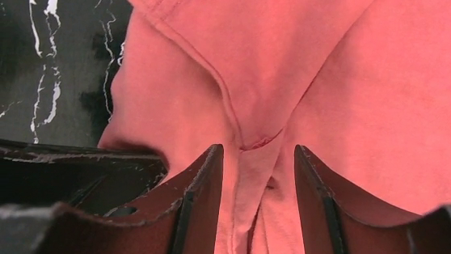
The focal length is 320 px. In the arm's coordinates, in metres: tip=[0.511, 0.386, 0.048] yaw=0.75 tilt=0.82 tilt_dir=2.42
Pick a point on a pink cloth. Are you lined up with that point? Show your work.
Pink cloth: at (351, 37)
Spot straight below the gripper: (259, 149)
Offset right in the image ≈ 0.047 m
Offset up in the image ≈ 0.056 m
Image right, in the arm's axes = (cos(yaw), sin(yaw)) = (cos(0.75), sin(0.75)) = (0.732, 0.682)
Image up, in the arm's axes = (-sin(yaw), cos(yaw)) = (-0.682, 0.732)
Move = offset right * image right + offset up * image up = 0.047 * (0.732, 0.682) + 0.056 * (-0.682, 0.732) = (-0.004, 0.073) m
New position = tip + move = (0.511, 0.386) + (-0.004, 0.073) = (0.507, 0.459) m
Distance to move = sqrt((-0.004)^2 + 0.073^2) = 0.073 m
Lined up (within 0.02 m)? 0.073 >= 0.02, so no
